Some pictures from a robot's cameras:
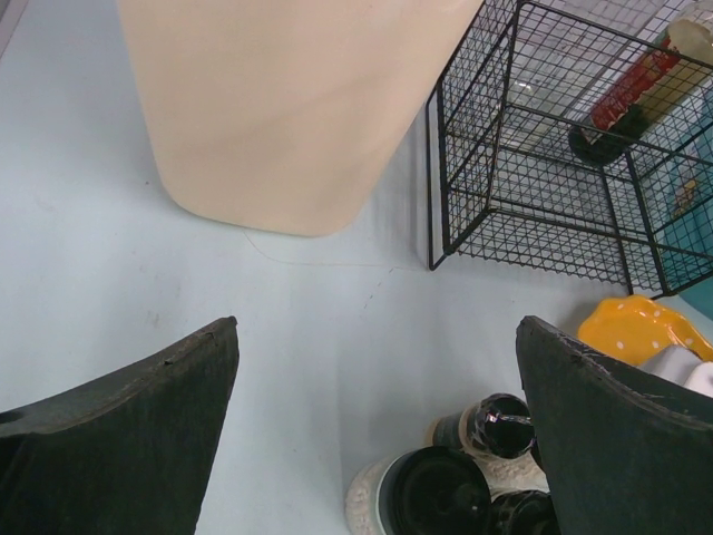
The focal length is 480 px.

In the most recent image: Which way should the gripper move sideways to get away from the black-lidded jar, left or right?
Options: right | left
left
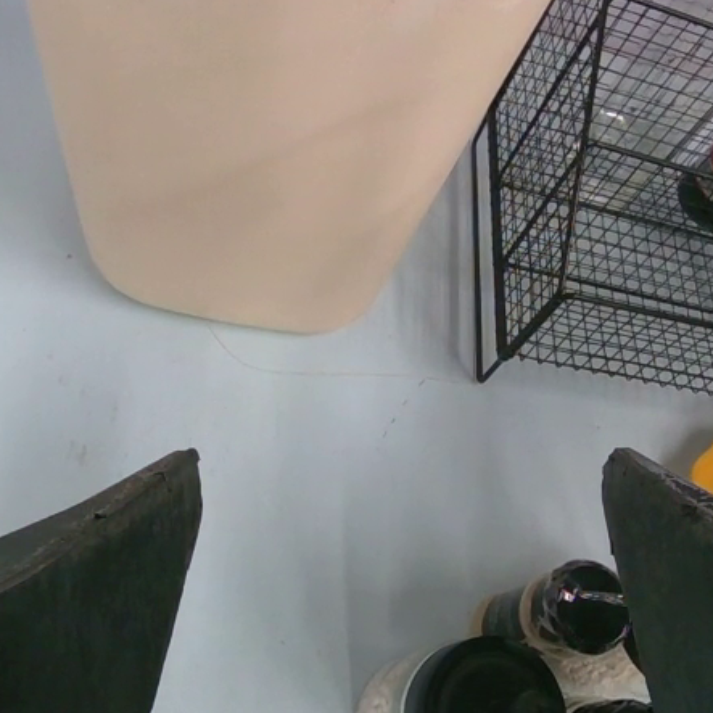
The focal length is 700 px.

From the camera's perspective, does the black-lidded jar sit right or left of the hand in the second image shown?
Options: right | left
right
